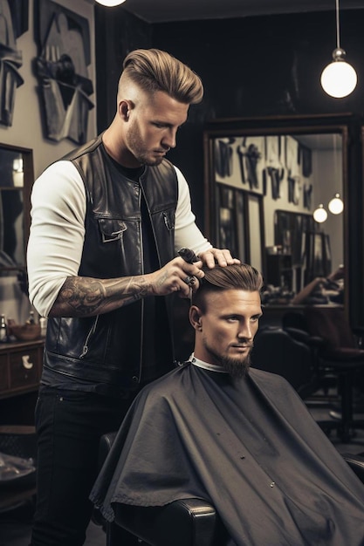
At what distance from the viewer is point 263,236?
6.20 metres

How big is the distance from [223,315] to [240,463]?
0.36 metres

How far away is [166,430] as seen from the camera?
198cm

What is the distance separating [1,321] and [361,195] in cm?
302

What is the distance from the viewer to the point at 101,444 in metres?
1.90

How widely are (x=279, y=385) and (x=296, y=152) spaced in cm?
415

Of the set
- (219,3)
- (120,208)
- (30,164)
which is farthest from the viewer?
(219,3)

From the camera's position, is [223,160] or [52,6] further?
[223,160]

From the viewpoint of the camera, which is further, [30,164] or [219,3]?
[219,3]

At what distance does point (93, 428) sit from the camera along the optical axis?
6.27 ft

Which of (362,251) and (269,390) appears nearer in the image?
(269,390)

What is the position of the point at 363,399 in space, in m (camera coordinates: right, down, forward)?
(1.34, 0.94, 6.11)

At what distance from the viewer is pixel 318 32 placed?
601cm

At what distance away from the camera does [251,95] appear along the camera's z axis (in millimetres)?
6129

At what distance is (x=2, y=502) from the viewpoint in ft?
11.3

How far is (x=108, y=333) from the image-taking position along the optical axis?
1.90 meters

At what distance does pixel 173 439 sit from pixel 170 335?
25cm

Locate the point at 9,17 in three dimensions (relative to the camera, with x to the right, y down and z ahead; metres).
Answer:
(-0.93, -1.37, 4.42)

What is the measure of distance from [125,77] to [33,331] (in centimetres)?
251

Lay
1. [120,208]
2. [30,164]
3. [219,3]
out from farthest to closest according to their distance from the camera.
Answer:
[219,3]
[30,164]
[120,208]

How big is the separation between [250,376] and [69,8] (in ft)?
11.8

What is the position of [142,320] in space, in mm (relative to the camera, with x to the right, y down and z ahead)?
(-93, 112, 1945)

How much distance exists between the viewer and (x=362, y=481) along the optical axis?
207 cm
